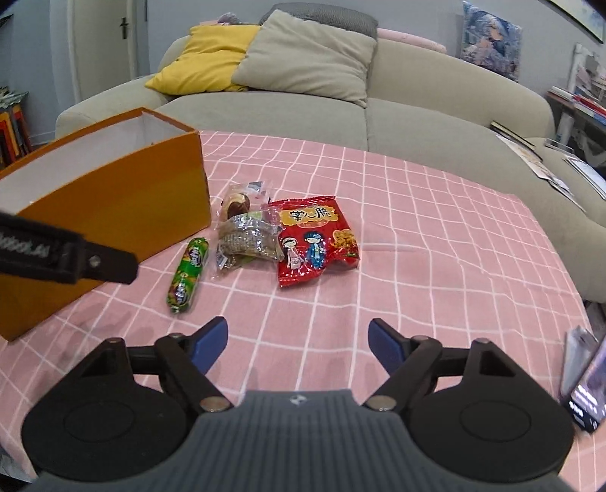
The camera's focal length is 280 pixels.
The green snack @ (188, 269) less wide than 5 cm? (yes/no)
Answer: Yes.
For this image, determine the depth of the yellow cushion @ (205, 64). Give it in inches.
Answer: 32.1 in, roughly.
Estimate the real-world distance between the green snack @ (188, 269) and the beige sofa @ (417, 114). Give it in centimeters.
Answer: roughly 88.3 cm
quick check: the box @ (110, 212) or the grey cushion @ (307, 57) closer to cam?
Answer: Should be the box.
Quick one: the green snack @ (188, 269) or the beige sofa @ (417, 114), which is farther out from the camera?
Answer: The beige sofa lies farther out.
